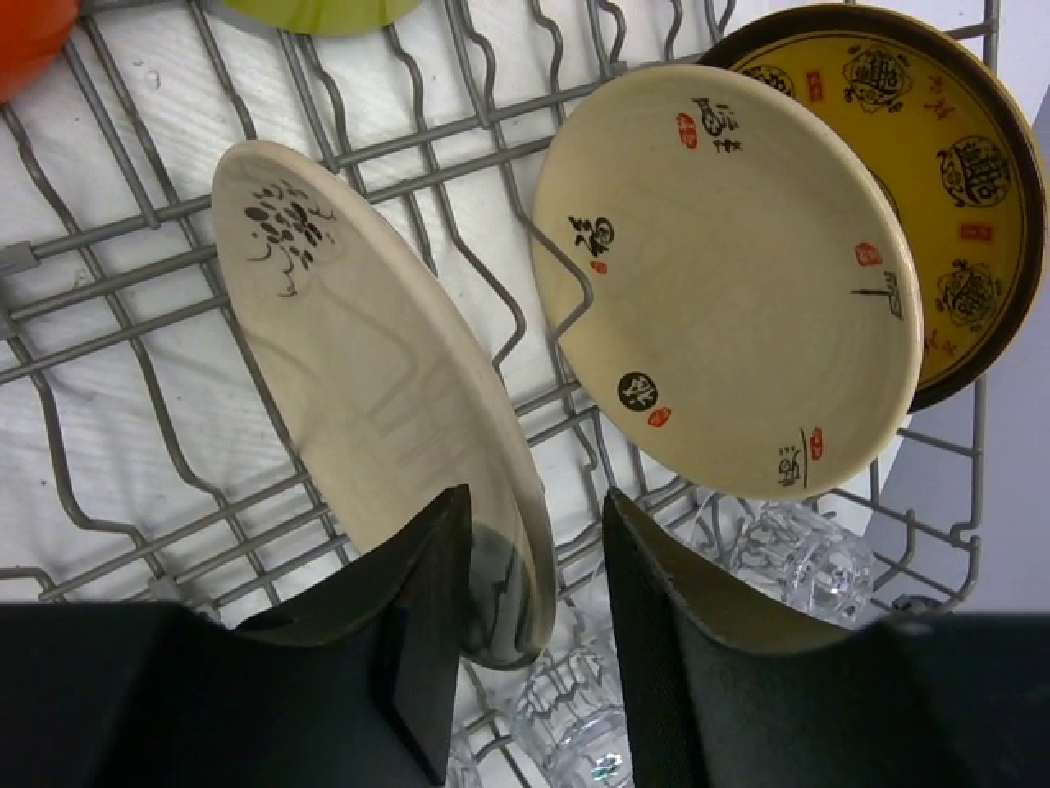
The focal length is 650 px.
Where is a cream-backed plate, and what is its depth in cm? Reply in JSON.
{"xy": [748, 337], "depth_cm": 22.1}
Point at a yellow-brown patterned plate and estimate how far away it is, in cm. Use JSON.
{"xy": [935, 127], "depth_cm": 19.6}
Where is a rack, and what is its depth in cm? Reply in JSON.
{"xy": [235, 542], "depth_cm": 24.0}
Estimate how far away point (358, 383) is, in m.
0.179
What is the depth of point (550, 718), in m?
0.278
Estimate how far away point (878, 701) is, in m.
0.033
